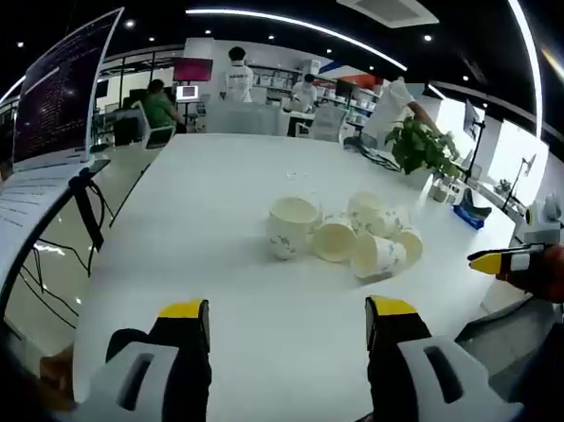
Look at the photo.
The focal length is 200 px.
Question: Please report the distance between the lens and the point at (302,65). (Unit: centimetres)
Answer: Roughly 417.4cm from the viewpoint.

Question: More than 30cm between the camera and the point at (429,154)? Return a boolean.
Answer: true

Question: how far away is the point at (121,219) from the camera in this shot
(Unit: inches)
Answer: Somewhere near 13.0in.

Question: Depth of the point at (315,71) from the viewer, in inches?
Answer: 165.8in or so.

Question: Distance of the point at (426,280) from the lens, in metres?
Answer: About 0.305m.

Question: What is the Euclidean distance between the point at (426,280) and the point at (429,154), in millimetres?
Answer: Around 618mm.

